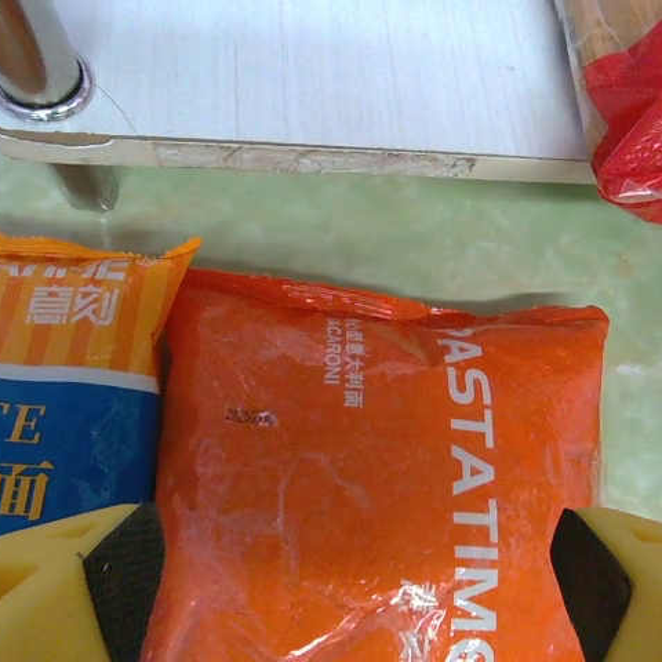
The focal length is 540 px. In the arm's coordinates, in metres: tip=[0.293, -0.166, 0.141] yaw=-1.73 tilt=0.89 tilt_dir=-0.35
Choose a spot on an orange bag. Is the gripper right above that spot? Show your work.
Orange bag: at (367, 457)
Where the gripper would land: (305, 513)
Gap right in the image ≈ 0.020 m
Gap up in the image ≈ 0.017 m
Image right, in the arm's axes = (cos(yaw), sin(yaw)) = (cos(-1.73), sin(-1.73)) = (-0.159, -0.987)
Image up, in the arm's axes = (-sin(yaw), cos(yaw)) = (0.987, -0.159)
Move = gap right × image right + gap up × image up = 0.020 × (-0.159, -0.987) + 0.017 × (0.987, -0.159) = (0.014, -0.022) m
Goal = tip + move = (0.293, -0.166) + (0.014, -0.022) = (0.307, -0.188) m
Distance to move = √(0.014² + (-0.022)²) = 0.026 m
Lined up (within 0.02 m)? 0.026 ≥ 0.02, so no
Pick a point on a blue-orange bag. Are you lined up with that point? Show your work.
Blue-orange bag: at (22, 400)
Where the gripper would land: (305, 513)
Gap right in the image ≈ -0.085 m
Gap up in the image ≈ 0.030 m
Image right, in the arm's axes = (cos(yaw), sin(yaw)) = (cos(-1.73), sin(-1.73)) = (-0.159, -0.987)
Image up, in the arm's axes = (-sin(yaw), cos(yaw)) = (0.987, -0.159)
Move = gap right × image right + gap up × image up = -0.085 × (-0.159, -0.987) + 0.030 × (0.987, -0.159) = (0.043, 0.079) m
Goal = tip + move = (0.293, -0.166) + (0.043, 0.079) = (0.336, -0.087) m
Distance to move = √(0.043² + 0.079²) = 0.090 m
Lined up (within 0.02 m)? 0.090 ≥ 0.02, so no
